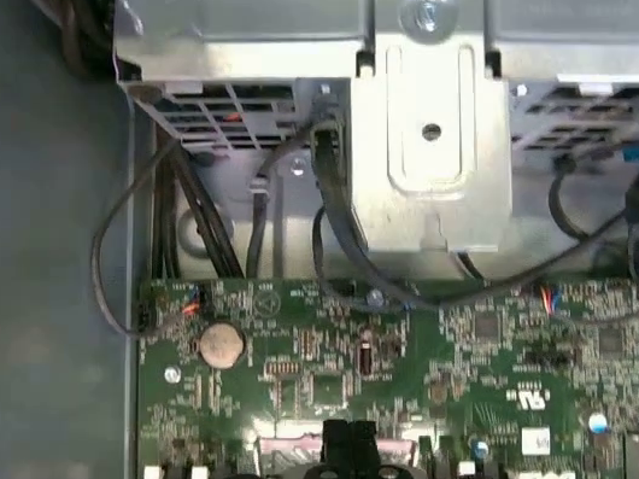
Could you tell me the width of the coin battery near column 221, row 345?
Around 2.0 cm, I'd say.
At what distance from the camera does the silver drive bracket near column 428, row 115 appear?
14.4 cm or so.
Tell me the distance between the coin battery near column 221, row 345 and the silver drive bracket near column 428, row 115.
I get 13.5 cm.
